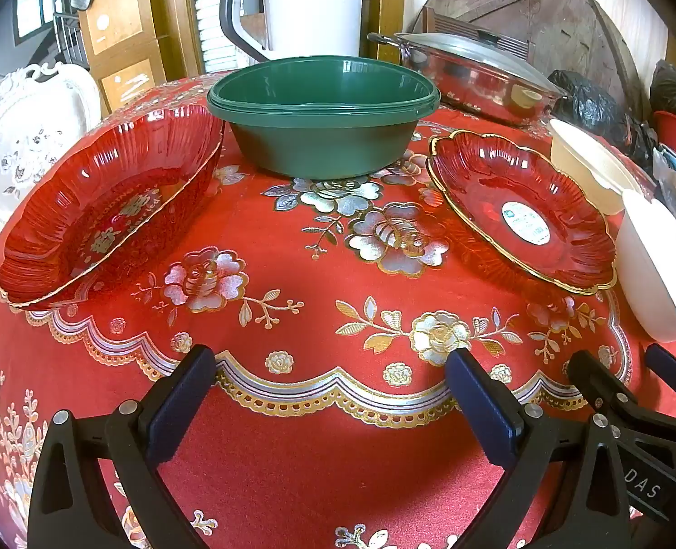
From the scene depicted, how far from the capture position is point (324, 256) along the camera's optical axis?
0.147 metres

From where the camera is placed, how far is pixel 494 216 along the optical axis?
17.1 cm

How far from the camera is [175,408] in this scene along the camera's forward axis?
71 millimetres

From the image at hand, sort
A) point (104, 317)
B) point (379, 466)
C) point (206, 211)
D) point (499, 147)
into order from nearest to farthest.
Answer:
point (379, 466)
point (104, 317)
point (206, 211)
point (499, 147)

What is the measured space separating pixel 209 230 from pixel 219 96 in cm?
10.1

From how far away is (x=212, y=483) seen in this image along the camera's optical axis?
3.15 inches

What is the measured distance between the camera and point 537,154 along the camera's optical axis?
0.614ft

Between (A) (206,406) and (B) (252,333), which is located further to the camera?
(B) (252,333)

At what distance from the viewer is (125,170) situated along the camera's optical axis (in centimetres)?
18.8

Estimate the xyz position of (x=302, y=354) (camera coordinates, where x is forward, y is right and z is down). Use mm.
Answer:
(116, -15, 34)

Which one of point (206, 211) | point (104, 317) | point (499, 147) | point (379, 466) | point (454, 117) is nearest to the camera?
point (379, 466)

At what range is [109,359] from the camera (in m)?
0.106

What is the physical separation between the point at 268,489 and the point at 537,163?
29.2 cm

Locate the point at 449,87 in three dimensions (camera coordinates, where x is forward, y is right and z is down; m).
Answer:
(0.270, 0.140, -0.231)

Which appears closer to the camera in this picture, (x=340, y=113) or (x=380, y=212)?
(x=340, y=113)

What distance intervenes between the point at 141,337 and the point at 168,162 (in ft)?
0.508

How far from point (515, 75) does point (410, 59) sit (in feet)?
0.467

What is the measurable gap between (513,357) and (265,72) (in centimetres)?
29.4

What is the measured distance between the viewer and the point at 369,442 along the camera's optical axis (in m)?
0.095

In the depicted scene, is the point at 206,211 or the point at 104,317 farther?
the point at 206,211

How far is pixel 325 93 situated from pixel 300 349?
0.828ft

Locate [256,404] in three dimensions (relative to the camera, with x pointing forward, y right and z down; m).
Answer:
(0.102, -0.033, 0.053)

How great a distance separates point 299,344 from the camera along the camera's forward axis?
0.119 metres
